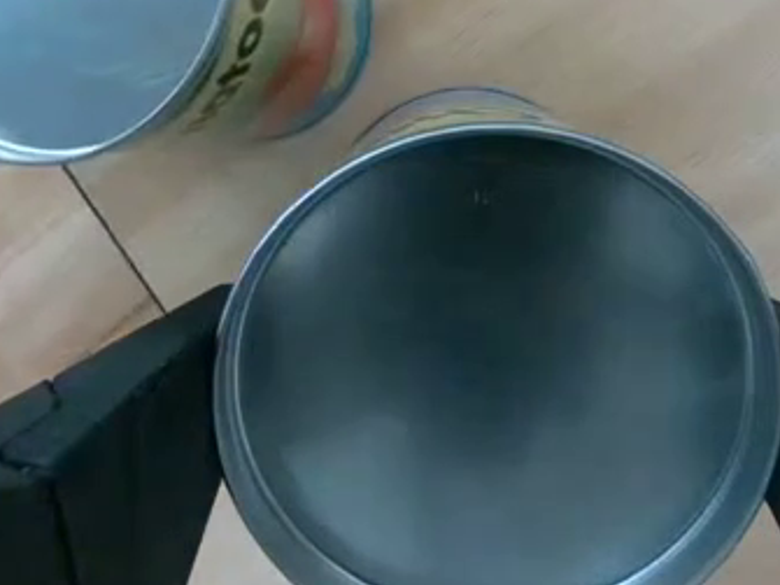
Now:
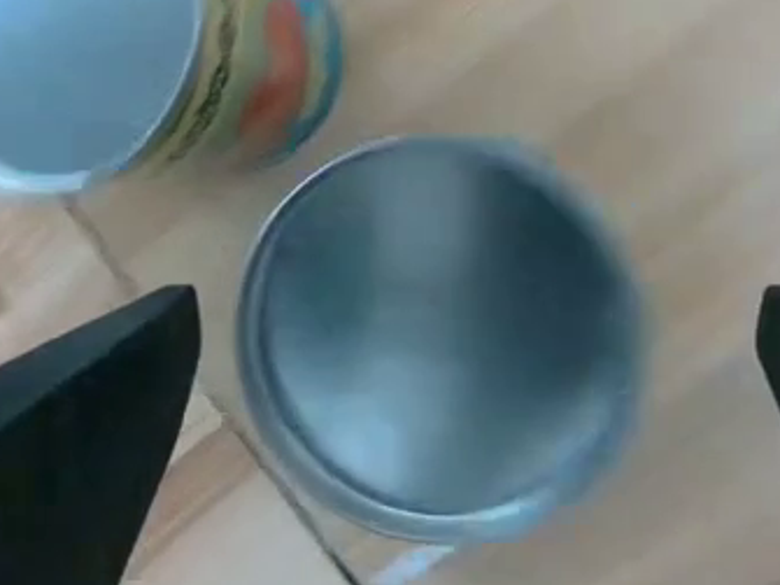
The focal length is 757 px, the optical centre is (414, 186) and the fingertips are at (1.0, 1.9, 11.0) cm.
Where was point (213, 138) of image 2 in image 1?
[235, 108]
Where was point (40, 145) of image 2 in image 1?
[40, 110]
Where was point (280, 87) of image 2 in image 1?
[310, 53]
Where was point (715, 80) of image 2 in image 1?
[766, 81]
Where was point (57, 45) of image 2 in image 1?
out of view
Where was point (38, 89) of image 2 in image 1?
[40, 43]
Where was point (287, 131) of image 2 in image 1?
[311, 103]
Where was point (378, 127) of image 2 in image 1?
[406, 104]
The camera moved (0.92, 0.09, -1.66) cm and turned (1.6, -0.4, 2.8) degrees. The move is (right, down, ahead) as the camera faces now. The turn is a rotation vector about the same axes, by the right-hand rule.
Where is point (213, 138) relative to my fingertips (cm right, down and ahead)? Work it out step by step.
Same point in image 1: (235, 108)
Lens distortion: small
Corrected for the turn = (235, 108) rotated by (-1.6, 0.4, -2.8) degrees = (238, 138)
Shift in x = 238 - 213 = 25 px
Pixels from centre = 238 - 414 = -176 px
Depth = (focal length * move right - pixels from centre * move ahead) / shift = (757 * 0.92 - (-176) * (-1.66)) / 25 = (696.44 - 292.16) / 25 = 404.28 / 25 = 16.2 cm
Right of the camera = (x - centre x) * depth / focal length = (213 - 414) * 16.2 / 757 = -4.3 cm
Down from the camera = (y - centre y) * depth / focal length = (138 - 186) * 16.2 / 757 = -1.0 cm
From the fingertips = (right, down, depth) - fingertips = (-4.3, -1.0, 16.2) - (1.0, 1.9, 11.0) = (-5.3, -2.9, 5.2) cm
Between the fingers? no
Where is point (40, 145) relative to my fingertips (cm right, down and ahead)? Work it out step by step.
Same point in image 1: (40, 110)
Lens distortion: small
Corrected for the turn = (40, 110) rotated by (-1.6, 0.4, -2.8) degrees = (45, 150)
Shift in x = 45 - 40 = 5 px, too small to triangulate
Depth by eye ~ 14.0 cm
Right of the camera = (x - centre x) * depth / focal length = (40 - 414) * 14.0 / 757 = -6.9 cm
Down from the camera = (y - centre y) * depth / focal length = (145 - 186) * 14.0 / 757 = -0.8 cm
From the fingertips = (right, down, depth) - fingertips = (-6.9, -0.8, 14.0) - (1.0, 1.9, 11.0) = (-7.9, -2.7, 3.0) cm
Between the fingers? no
